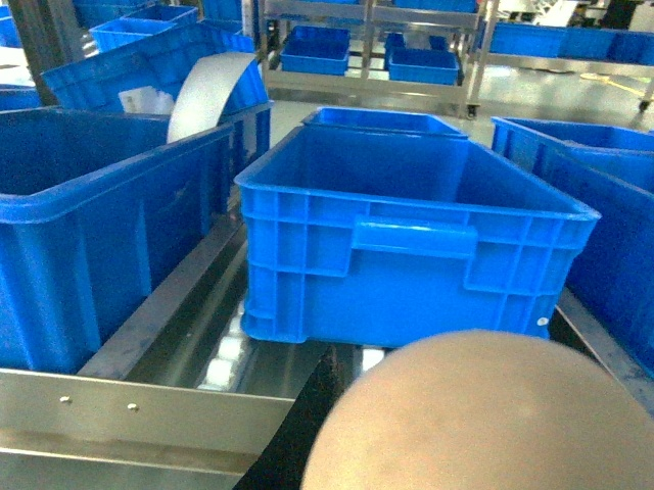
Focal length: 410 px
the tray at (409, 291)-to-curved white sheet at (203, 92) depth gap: 28 centimetres
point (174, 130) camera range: 67 centimetres
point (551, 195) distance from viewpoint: 41 centimetres
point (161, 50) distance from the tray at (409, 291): 62 centimetres
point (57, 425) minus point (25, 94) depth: -56 centimetres
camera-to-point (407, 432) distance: 7 centimetres
